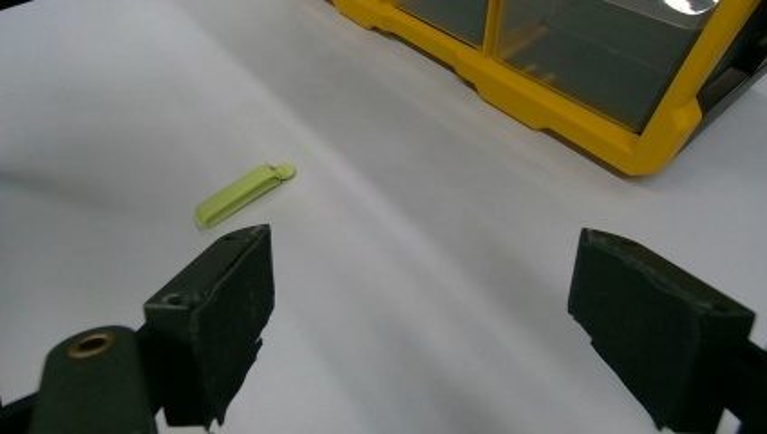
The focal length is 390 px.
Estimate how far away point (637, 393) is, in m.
0.08
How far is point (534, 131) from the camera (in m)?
0.27
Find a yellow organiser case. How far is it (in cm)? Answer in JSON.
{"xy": [615, 73], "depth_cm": 21.7}
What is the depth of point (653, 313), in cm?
7.3
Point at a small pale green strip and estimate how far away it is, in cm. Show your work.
Position in the image: (266, 176)
Opposite edges: (198, 220), (285, 165)
Size in pixels = sqrt((285 - 198)^2 + (220 - 165)^2) = 103 px
True size: about 6.4 cm
Depth = focal length * true size / size in pixels = 390 * 6.4 / 103 = 24.2 cm
